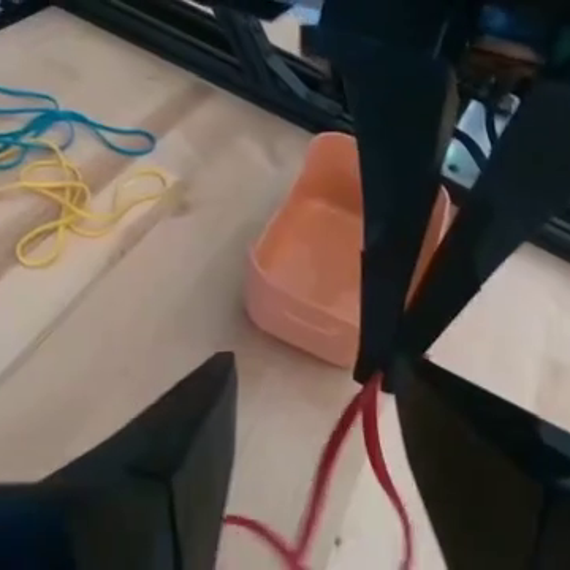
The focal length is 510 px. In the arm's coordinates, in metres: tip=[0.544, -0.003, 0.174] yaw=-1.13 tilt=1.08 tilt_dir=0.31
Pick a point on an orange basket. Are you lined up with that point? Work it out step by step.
Orange basket: at (304, 255)
Where the gripper would land, going straight down: (199, 565)
Offset right in the image: about 0.055 m
Offset up in the image: about 0.197 m
Image right, in the arm's axes = (cos(yaw), sin(yaw)) = (cos(-1.13), sin(-1.13)) = (0.427, -0.904)
Image up, in the arm's axes = (-sin(yaw), cos(yaw)) = (0.904, 0.427)
Move = offset right * image right + offset up * image up = 0.055 * (0.427, -0.904) + 0.197 * (0.904, 0.427) = (0.202, 0.034) m
Goal = tip + move = (0.544, -0.003) + (0.202, 0.034) = (0.746, 0.031) m
Distance to move = sqrt(0.202^2 + 0.034^2) = 0.205 m
Lined up (within 0.02 m)? 0.205 >= 0.02, so no
